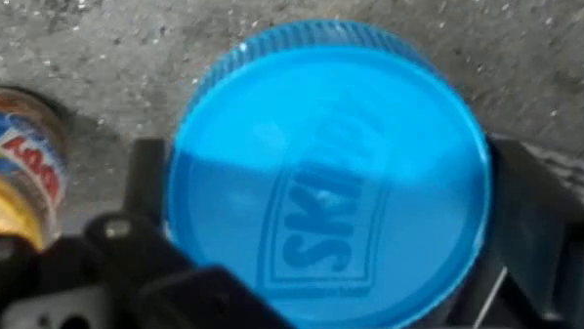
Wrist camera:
**Question:** Measure the surface at [334, 309] to the blue lid located at [329, 175], straight line. In cm, please. Digits only.
**Answer:** 3.3

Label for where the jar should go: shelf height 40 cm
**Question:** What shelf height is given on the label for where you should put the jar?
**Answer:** The label gives a shelf height of 40 cm.

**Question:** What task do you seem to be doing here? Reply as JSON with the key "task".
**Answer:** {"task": "gripping or handling a jar by its lid end"}

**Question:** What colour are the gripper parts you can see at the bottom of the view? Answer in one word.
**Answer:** Black

**Question:** Please tell me whether the surface at [194, 278] or the surface at [282, 36] is farther from the camera.
**Answer:** surface at [282, 36]

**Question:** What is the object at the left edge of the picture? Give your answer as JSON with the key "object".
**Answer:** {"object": "a jar with a printed label"}

**Question:** Depth estimate for the blue lid located at [329, 175], please. In cm, please. Digits only.
**Answer:** 15.7

